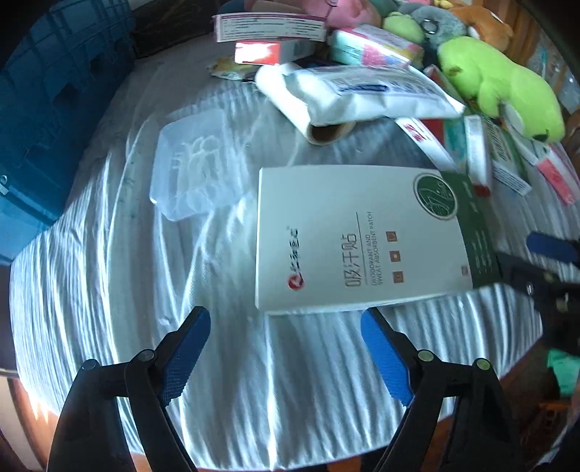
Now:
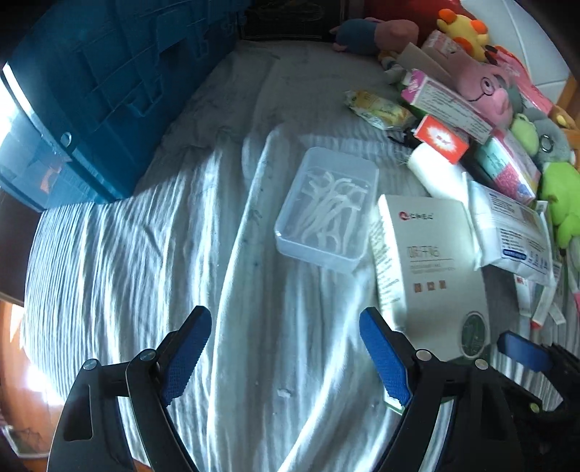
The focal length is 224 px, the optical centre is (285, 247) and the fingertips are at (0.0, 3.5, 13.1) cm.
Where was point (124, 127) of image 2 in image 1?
[43, 162]
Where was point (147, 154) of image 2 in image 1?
[68, 178]
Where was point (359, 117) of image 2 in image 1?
[221, 78]
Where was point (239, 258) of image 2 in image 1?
[117, 214]
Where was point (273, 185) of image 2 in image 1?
[142, 157]
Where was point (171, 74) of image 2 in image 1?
[73, 112]
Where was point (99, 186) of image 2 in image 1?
[40, 215]
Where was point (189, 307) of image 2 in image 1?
[97, 271]
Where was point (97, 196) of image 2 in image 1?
[42, 225]
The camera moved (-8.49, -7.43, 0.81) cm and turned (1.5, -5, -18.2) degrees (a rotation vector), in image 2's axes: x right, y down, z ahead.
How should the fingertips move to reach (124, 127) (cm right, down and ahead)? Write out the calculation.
In image 1: (43, 162)
Lens distortion: too large to triangulate
Depth ≈ 14.5 cm
Right of the camera ≈ -15.0 cm
Down from the camera ≈ -11.2 cm
Offset = (right, down, depth) − fingertips = (-15.0, -11.2, 14.5) − (0.0, 3.5, 13.1) = (-15.0, -14.7, 1.4) cm
Would closing now pinch that exact spot? no
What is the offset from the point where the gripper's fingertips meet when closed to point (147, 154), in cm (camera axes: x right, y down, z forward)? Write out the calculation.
In image 1: (68, 178)
Lens distortion: too large to triangulate
Depth ≈ 20.8 cm
Right of the camera ≈ -16.2 cm
Down from the camera ≈ -10.9 cm
Offset = (right, down, depth) − fingertips = (-16.2, -10.9, 20.8) − (0.0, 3.5, 13.1) = (-16.2, -14.4, 7.7) cm
Would closing now pinch that exact spot? no
